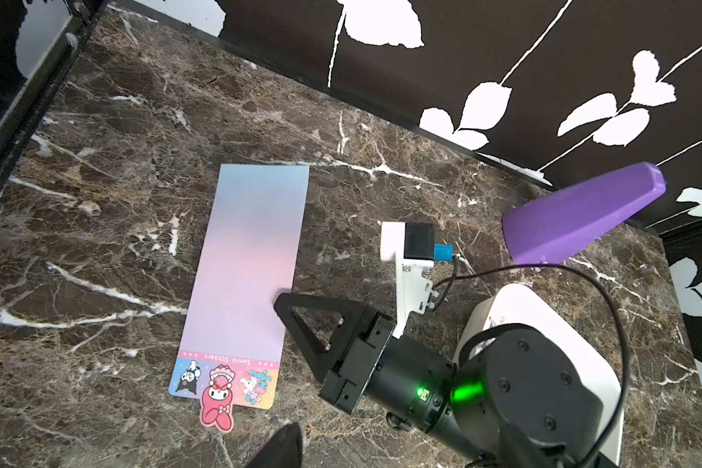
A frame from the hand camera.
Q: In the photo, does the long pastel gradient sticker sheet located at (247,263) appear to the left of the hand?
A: yep
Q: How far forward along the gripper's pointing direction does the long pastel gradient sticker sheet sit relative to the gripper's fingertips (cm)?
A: Moving straight along its axis, the tool tip reaches the level of the long pastel gradient sticker sheet after 23.5 cm.
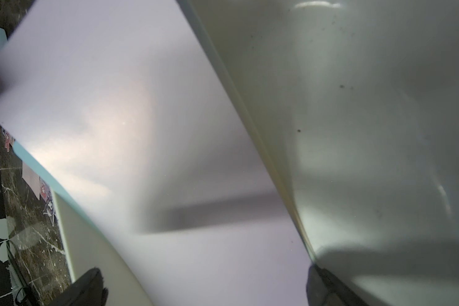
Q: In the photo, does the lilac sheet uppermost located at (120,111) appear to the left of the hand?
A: yep
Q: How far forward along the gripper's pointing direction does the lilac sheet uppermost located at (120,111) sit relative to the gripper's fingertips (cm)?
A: Moving straight along its axis, the tool tip reaches the level of the lilac sheet uppermost located at (120,111) after 2.2 cm.
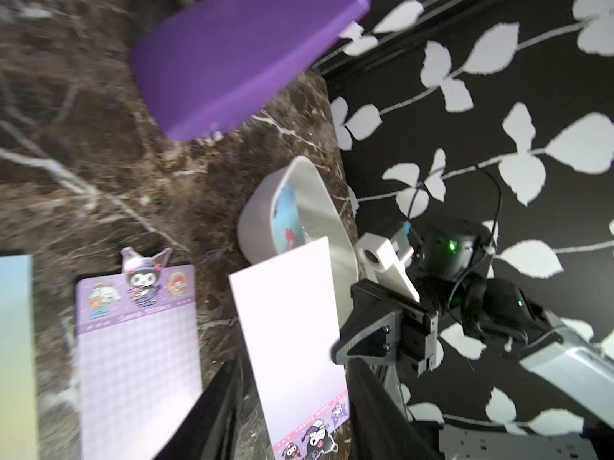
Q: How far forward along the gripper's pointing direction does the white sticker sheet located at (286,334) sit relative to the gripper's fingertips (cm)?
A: Moving straight along its axis, the tool tip reaches the level of the white sticker sheet located at (286,334) after 10.1 cm.
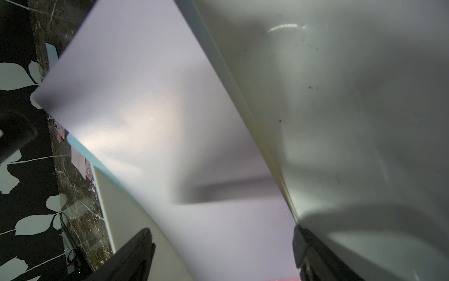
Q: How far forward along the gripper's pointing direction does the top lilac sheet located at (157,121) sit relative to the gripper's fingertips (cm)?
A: Moving straight along its axis, the tool tip reaches the level of the top lilac sheet located at (157,121) after 2.1 cm.
